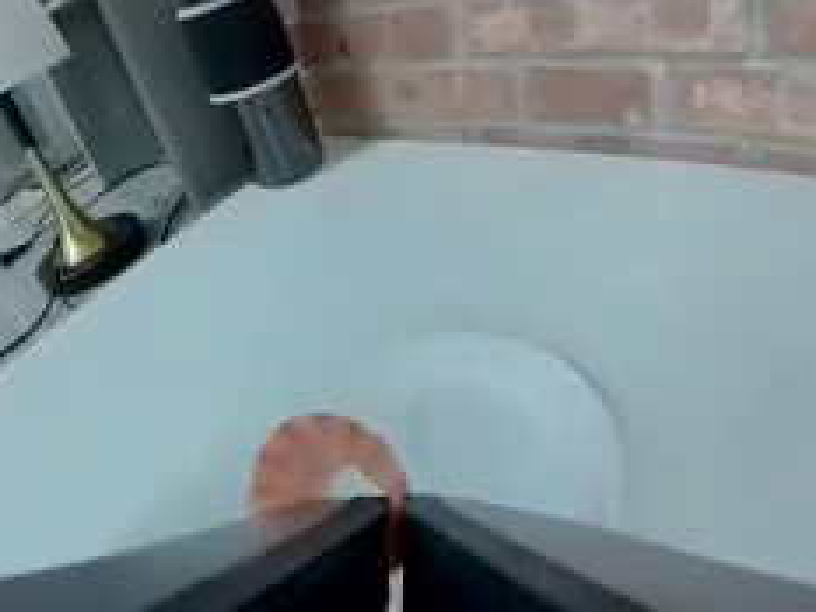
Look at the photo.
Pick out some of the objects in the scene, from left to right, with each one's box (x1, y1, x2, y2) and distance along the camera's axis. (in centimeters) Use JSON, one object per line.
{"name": "brass lamp base", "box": [0, 98, 147, 297], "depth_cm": 50.9}
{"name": "white plate", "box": [336, 332, 623, 528], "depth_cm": 24.3}

